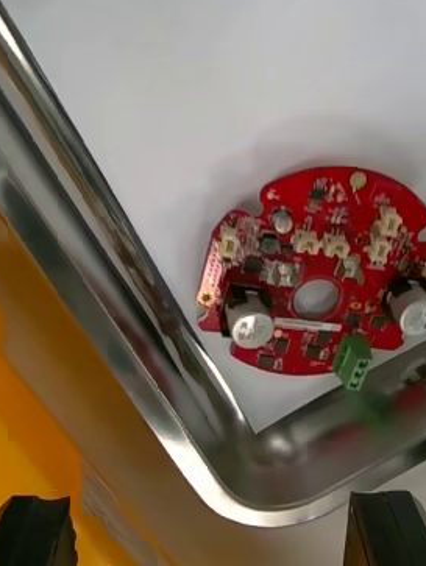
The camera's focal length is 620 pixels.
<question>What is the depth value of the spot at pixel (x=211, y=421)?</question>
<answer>24.1 cm.</answer>
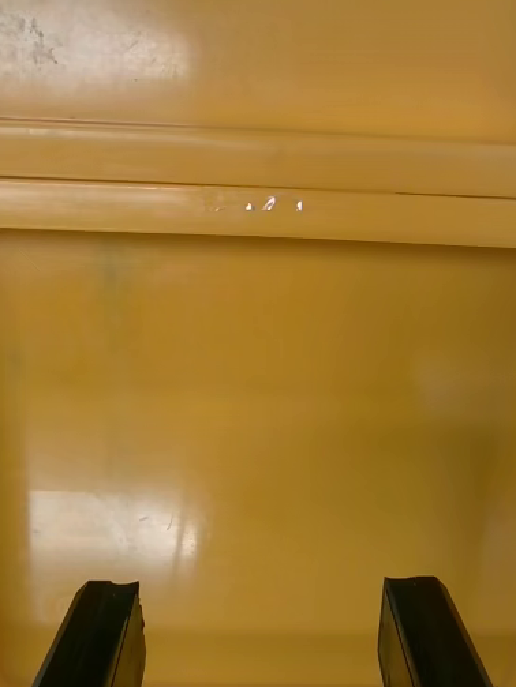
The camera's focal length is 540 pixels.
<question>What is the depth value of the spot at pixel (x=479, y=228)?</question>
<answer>16.7 cm.</answer>
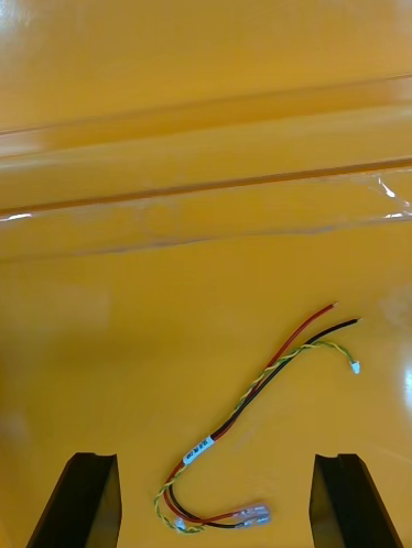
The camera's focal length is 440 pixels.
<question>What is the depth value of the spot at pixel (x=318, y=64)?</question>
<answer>16.4 cm.</answer>
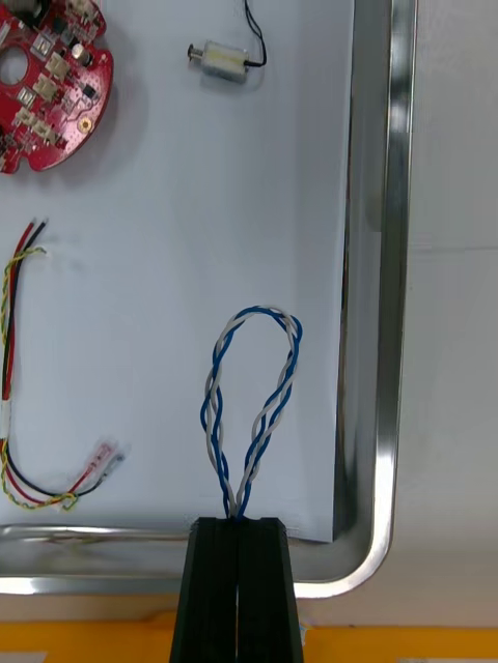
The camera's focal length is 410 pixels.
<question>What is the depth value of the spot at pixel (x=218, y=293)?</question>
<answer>21.7 cm.</answer>
